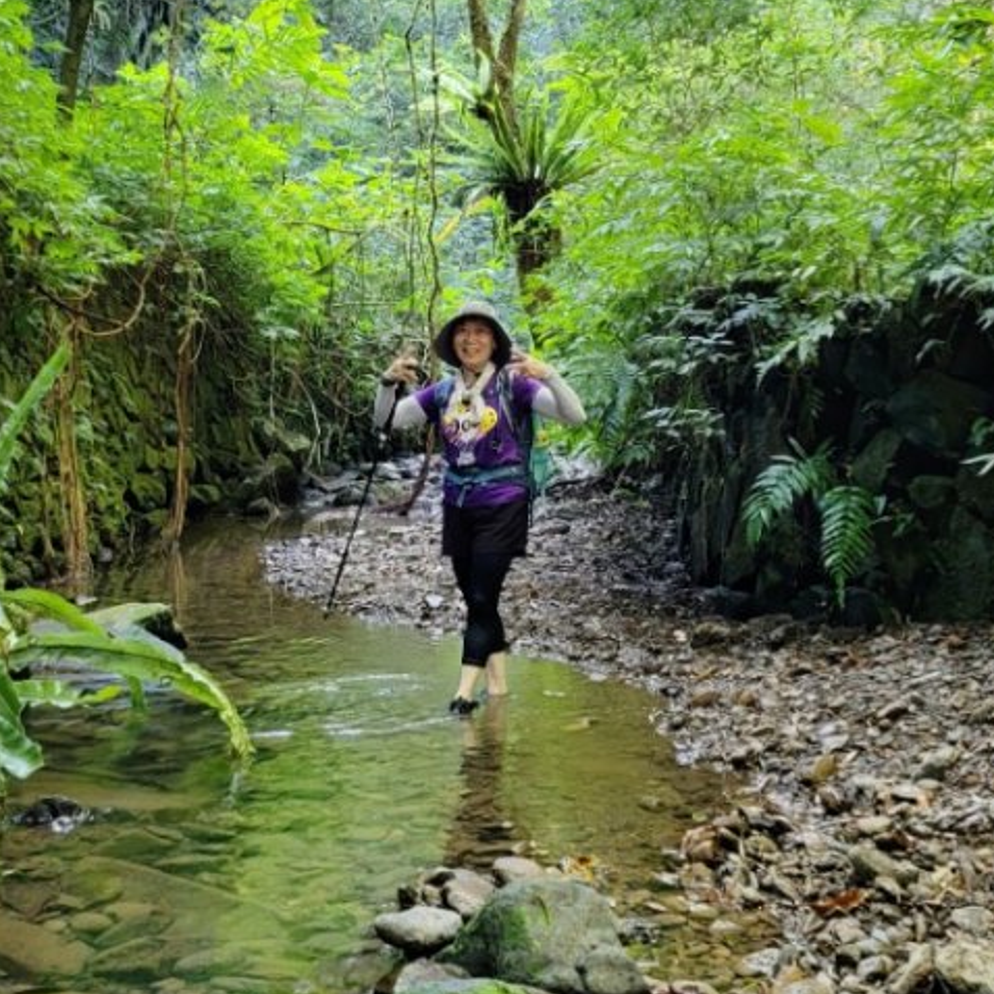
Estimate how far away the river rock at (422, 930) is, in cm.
289.1
